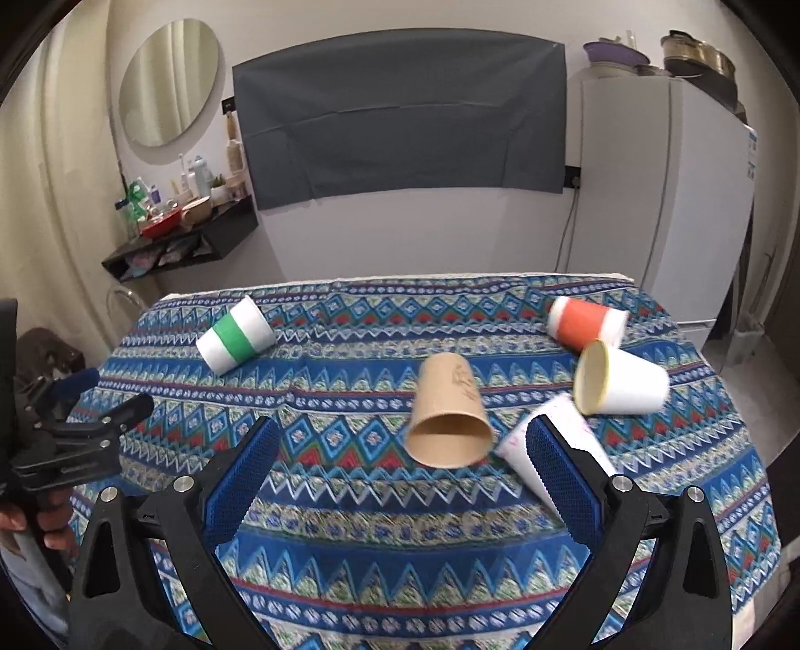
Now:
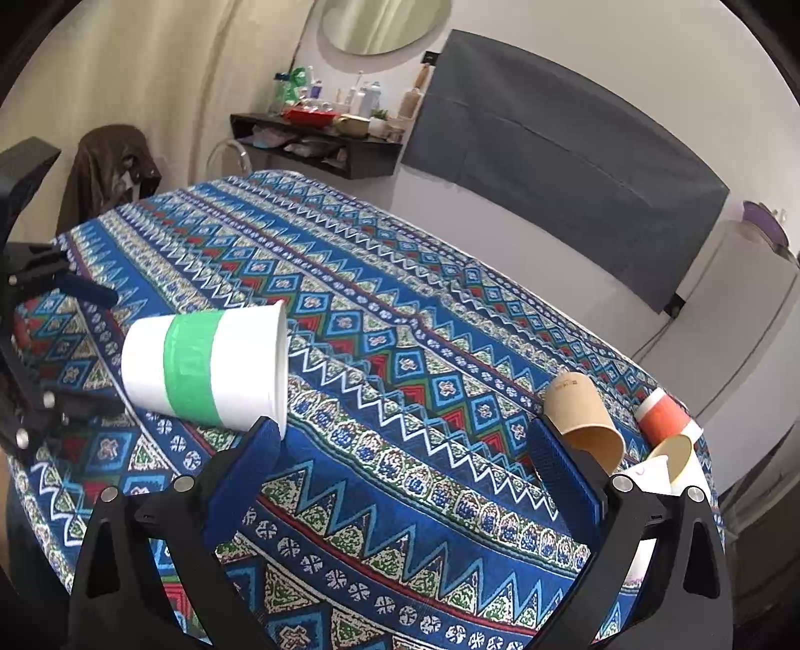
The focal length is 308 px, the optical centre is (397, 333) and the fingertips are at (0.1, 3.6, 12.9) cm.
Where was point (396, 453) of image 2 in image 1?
[313, 513]
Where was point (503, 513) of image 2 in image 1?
[417, 519]
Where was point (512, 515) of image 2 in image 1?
[427, 517]
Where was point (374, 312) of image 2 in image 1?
[261, 405]
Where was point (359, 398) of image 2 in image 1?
[273, 486]
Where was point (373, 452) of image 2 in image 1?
[297, 521]
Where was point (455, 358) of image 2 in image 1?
[335, 405]
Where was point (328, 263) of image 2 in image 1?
[217, 380]
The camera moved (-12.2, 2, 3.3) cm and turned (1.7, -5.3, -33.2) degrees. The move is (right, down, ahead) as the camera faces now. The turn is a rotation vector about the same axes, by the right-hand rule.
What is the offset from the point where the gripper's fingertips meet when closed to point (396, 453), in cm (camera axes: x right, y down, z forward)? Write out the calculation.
Same point in image 1: (313, 513)
Lens distortion: too large to triangulate
Depth: about 18.7 cm
Right of the camera: about -0.1 cm
Down from the camera: about 7.7 cm
From the fingertips = (right, down, depth) - fingertips = (-0.1, 7.7, 18.7) - (0.1, 3.6, 12.9) = (-0.2, 4.1, 5.8) cm
Would the fingertips close on that exact spot? no
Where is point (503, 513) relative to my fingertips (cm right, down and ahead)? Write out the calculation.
Same point in image 1: (417, 519)
Lens distortion: too large to triangulate
Depth: about 17.2 cm
Right of the camera: about 7.1 cm
Down from the camera: about 12.0 cm
From the fingertips = (right, down, depth) - fingertips = (7.1, 12.0, 17.2) - (0.1, 3.6, 12.9) = (7.0, 8.4, 4.3) cm
Would the fingertips close on that exact spot? no
